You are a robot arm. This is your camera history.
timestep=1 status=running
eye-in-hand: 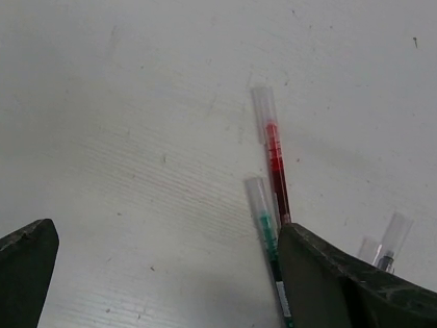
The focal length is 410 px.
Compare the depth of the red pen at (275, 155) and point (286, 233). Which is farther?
The red pen at (275, 155) is the farther one.
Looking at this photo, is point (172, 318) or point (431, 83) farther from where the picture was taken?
Farther: point (431, 83)
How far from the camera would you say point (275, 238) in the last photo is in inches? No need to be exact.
Depth: 13 inches.
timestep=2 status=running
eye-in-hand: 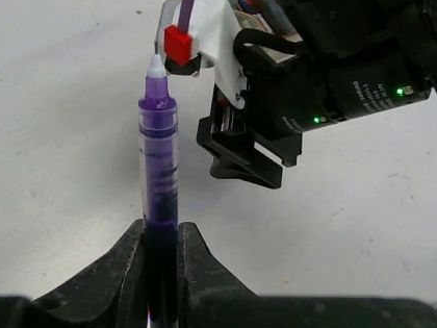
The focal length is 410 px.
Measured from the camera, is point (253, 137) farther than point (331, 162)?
no
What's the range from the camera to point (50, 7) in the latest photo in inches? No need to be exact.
I'd estimate 17 inches.
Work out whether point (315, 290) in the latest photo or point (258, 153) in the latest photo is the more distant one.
The farther one is point (315, 290) in the latest photo.
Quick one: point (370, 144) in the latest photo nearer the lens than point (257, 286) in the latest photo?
no
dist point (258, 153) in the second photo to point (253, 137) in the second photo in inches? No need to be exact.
Around 1 inch.
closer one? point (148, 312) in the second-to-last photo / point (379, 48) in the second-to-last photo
Going with point (148, 312) in the second-to-last photo.
